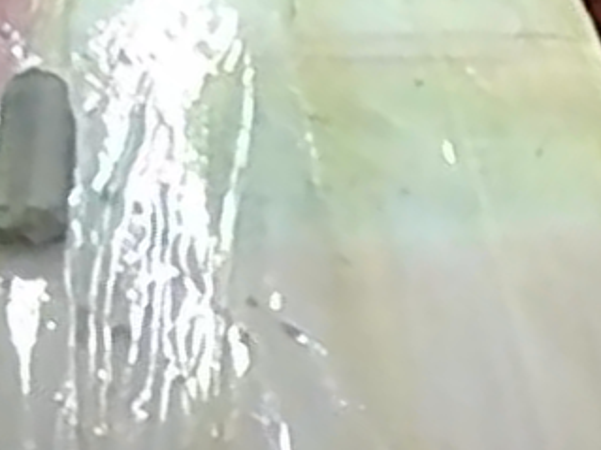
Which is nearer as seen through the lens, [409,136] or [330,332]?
[330,332]

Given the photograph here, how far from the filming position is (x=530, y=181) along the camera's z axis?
399 millimetres

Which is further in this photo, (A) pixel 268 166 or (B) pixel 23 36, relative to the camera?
(B) pixel 23 36

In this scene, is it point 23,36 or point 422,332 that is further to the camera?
point 23,36

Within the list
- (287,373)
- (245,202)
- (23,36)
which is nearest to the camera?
(287,373)

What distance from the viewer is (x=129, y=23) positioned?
0.460 m

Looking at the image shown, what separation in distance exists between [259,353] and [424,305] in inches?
1.83

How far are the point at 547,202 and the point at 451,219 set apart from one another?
3.0 cm

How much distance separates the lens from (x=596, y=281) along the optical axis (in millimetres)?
366

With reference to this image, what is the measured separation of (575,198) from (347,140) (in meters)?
0.068

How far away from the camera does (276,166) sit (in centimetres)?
39.6

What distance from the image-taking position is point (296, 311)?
1.152 ft

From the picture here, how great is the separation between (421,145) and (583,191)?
48mm

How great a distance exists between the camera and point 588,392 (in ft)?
1.089

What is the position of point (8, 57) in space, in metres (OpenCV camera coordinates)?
(-0.098, -0.057, 0.450)

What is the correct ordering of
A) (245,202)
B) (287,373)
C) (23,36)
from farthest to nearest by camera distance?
(23,36), (245,202), (287,373)

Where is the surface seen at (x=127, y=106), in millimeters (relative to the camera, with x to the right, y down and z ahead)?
(-54, -37, 421)

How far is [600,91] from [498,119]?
4.4 cm

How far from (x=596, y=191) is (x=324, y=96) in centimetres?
8.6

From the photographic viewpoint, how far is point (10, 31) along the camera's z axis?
454 millimetres

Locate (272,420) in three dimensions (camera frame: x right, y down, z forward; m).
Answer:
(-0.007, 0.046, 0.320)

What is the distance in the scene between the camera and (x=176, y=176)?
38.8 centimetres

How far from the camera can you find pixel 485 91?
0.432m
